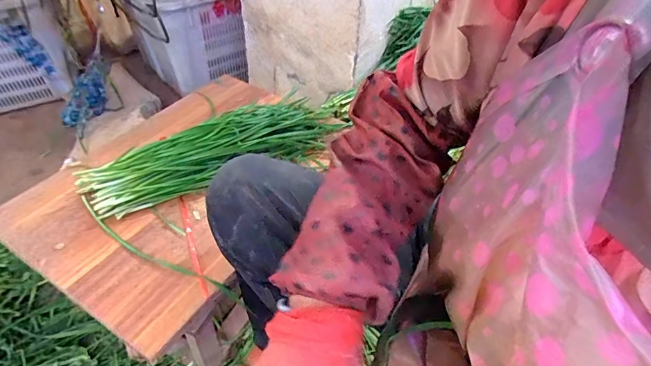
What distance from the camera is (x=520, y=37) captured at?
222 mm

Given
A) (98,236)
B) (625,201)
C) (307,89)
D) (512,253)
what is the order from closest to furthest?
(625,201), (512,253), (98,236), (307,89)

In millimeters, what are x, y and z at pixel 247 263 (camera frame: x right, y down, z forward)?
(-94, 97, 469)

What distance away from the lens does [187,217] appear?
0.61m

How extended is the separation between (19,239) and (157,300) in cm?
24.8

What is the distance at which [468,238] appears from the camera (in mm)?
256

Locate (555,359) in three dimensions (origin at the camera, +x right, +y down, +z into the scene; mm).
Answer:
(95, 73, 160)

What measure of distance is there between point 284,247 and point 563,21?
328 millimetres

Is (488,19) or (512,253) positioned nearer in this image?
(512,253)

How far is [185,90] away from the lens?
4.218ft

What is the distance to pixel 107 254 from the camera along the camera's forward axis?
560mm

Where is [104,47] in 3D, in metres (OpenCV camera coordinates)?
(-0.785, -0.482, 1.382)

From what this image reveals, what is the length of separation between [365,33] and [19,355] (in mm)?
958

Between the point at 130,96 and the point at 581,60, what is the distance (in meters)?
1.31

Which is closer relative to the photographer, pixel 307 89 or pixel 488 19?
pixel 488 19

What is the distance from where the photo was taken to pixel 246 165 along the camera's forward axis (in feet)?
1.55

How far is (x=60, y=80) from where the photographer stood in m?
1.28

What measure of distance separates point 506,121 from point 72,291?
0.56 m

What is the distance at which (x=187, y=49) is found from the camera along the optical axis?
1169 millimetres

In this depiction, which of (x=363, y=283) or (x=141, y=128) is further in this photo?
(x=141, y=128)

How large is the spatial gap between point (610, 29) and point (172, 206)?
1.952ft

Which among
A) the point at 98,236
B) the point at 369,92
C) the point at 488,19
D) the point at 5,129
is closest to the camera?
the point at 488,19

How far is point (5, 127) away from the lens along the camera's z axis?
125.1 cm
